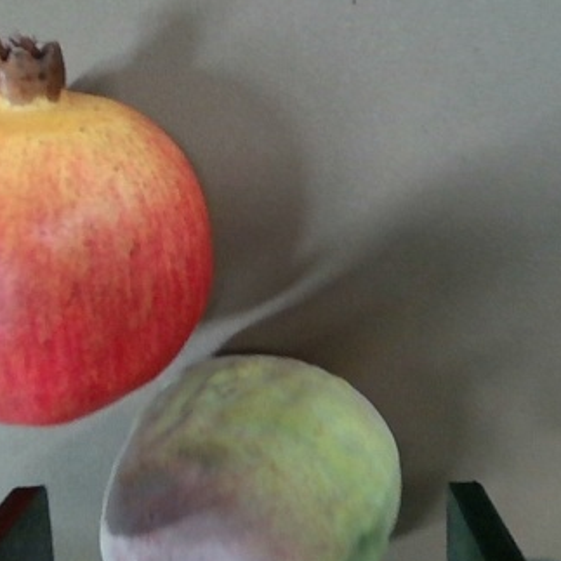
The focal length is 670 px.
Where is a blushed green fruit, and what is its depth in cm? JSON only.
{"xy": [249, 514], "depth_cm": 14.1}
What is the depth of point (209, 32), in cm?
17.0
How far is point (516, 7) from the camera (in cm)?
15.4
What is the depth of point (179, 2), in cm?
17.0
